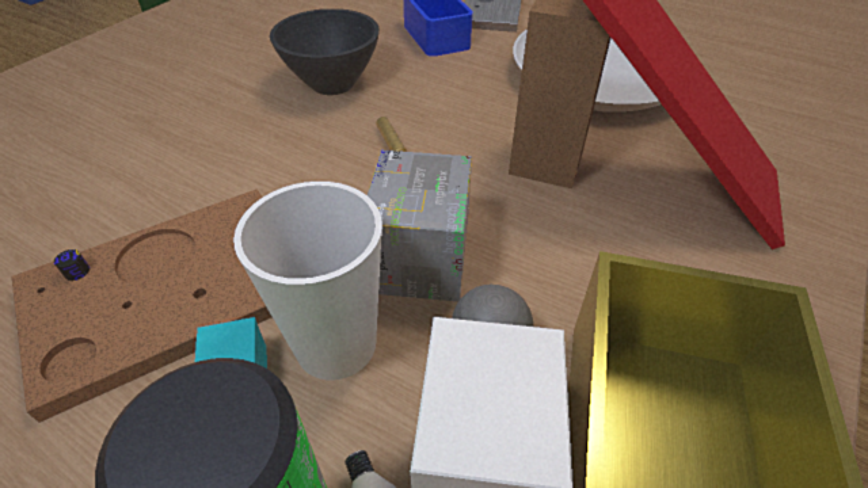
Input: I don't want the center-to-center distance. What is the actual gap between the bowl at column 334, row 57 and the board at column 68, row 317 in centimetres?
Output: 13.3
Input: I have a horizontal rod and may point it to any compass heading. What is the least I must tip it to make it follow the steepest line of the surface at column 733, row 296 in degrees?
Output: 90
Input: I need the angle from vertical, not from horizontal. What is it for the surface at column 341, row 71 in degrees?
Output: 26
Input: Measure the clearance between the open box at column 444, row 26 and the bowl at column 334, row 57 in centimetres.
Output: 6.3
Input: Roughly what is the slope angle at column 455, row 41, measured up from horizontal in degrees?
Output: 90
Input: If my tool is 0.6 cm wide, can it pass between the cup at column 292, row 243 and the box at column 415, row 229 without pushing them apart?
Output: Yes.
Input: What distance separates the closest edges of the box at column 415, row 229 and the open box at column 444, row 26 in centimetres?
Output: 25.4
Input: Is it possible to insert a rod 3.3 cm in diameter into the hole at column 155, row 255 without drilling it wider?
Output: Yes.
